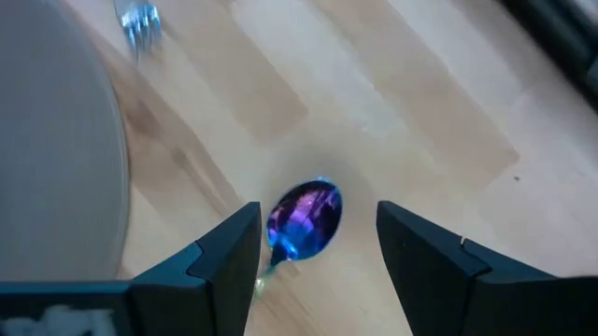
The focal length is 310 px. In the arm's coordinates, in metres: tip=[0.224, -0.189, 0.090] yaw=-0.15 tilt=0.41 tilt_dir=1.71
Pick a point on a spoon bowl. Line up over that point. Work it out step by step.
Spoon bowl: pixel (304, 219)
Spot straight below the gripper: (329, 200)
Offset right in the picture ≈ -0.014 m
Offset up in the picture ≈ -0.011 m
Picture right, in the arm's axes = (cos(yaw), sin(yaw)) = (cos(-0.15), sin(-0.15)) = (0.989, -0.149)
Picture up, in the arm's axes = (-sin(yaw), cos(yaw)) = (0.149, 0.989)
Move = offset right · picture right + offset up · picture up = -0.014 · (0.989, -0.149) + (-0.011) · (0.149, 0.989) = (-0.015, -0.009) m
Target = tip + move = (0.224, -0.189) + (-0.015, -0.009) = (0.209, -0.198) m
Length of the move = √((-0.015)² + (-0.009)²) = 0.017 m
Lined up to begin with (within 0.02 m)? 0.017 < 0.02, so yes
